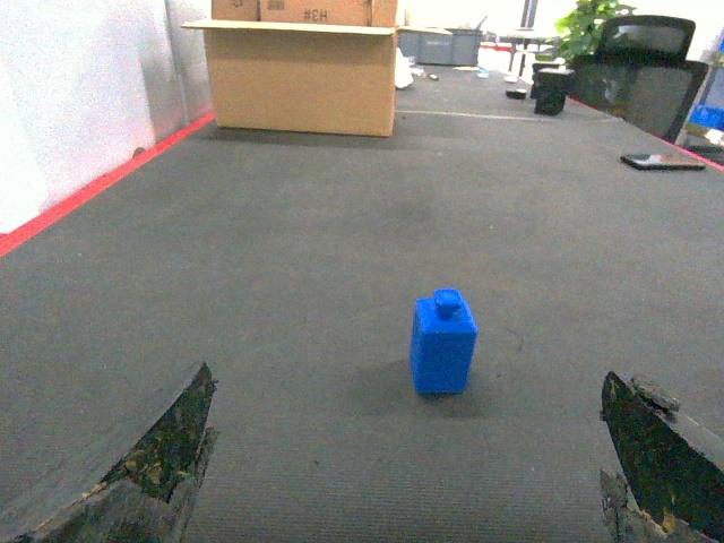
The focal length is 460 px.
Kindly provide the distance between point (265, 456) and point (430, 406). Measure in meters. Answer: 0.139
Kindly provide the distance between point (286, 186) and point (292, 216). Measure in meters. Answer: 0.142
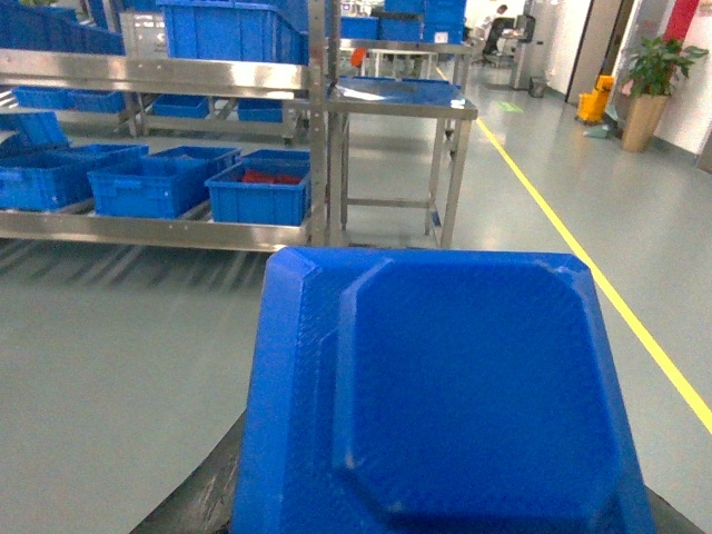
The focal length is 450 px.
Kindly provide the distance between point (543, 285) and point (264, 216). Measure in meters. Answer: 1.675
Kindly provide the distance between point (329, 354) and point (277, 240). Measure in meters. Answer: 1.651
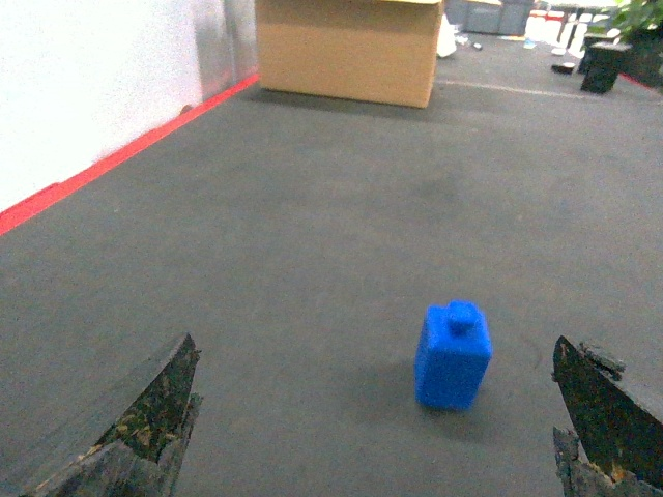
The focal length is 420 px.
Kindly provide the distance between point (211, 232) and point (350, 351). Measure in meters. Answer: 0.264
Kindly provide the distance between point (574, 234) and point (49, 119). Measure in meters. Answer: 0.779
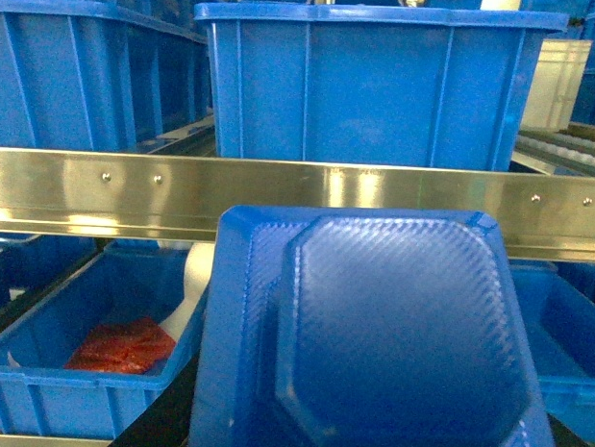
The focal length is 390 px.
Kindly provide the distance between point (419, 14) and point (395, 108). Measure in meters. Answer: 0.084
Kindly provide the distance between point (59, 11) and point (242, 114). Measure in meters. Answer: 0.192
